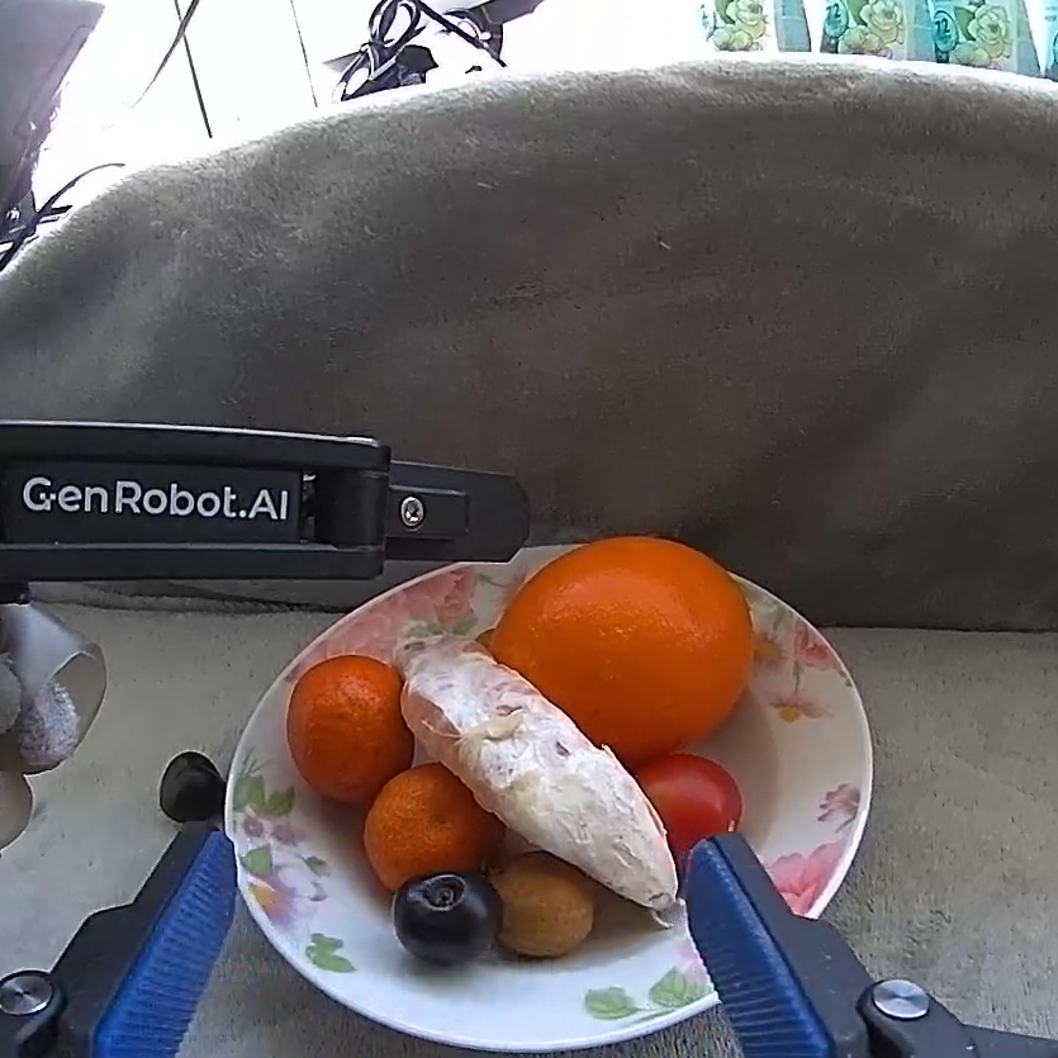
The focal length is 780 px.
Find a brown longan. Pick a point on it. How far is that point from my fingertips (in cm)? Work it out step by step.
Where the fingertips would meet: at (461, 855), depth ≈ 12.9 cm
Brown longan: at (542, 914), depth ≈ 17.2 cm
Forward = object depth - fingertip depth = 17.2 - 12.9 = 4.3 cm
Right of the fingertips ≈ 1.9 cm
Down from the fingertips ≈ 2.7 cm
Distance = sqrt(forward^2 + right^2 + down^2) = sqrt(4.3^2 + 1.9^2 + 2.7^2) = 5.4 cm
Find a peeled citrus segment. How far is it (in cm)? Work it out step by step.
Location: (531, 782)
Edge pixels: (506, 829), (582, 732)
Apparent span = sqrt((582 - 506)^2 + (829 - 732)^2) = 123 px
Physical span ≈ 2.8 cm
Distance = focal length * physical span / apparent span = 780 * 2.8 / 123 = 17.8 cm
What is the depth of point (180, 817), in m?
0.246
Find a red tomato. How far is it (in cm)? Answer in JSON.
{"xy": [693, 800], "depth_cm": 18.1}
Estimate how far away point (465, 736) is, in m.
0.181
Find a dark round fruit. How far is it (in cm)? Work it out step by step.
Location: (446, 914)
Edge pixels: (394, 929), (501, 910)
Apparent span = sqrt((501 - 394)^2 + (929 - 910)^2) = 109 px
Physical span ≈ 2.5 cm
Distance = focal length * physical span / apparent span = 780 * 2.5 / 109 = 17.9 cm
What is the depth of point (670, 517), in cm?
25.7
